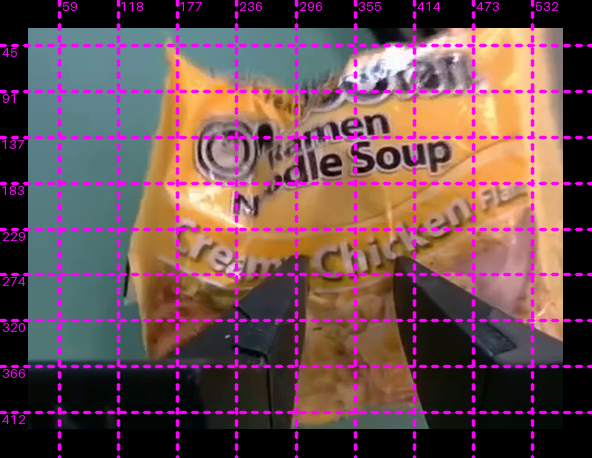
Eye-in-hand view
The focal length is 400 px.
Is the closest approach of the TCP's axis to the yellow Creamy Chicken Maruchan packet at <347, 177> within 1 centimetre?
no
